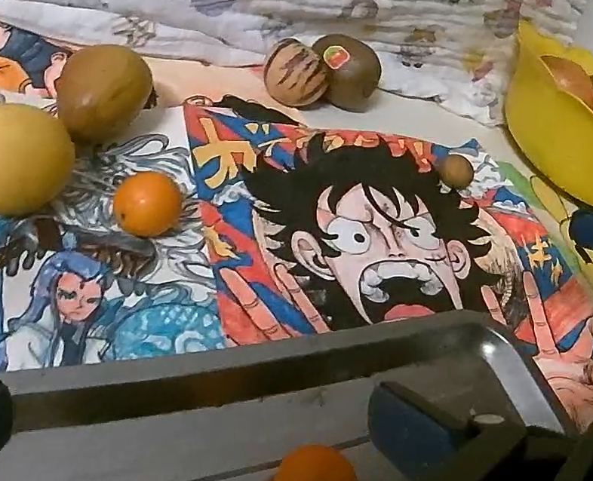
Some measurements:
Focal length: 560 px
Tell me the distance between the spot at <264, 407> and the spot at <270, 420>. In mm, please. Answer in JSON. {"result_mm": 7}
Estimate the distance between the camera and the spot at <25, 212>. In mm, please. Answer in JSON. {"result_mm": 266}
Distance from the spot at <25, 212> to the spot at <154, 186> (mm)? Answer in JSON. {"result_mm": 71}
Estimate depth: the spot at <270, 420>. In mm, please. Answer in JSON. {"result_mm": 240}
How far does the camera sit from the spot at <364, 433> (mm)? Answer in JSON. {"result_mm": 252}
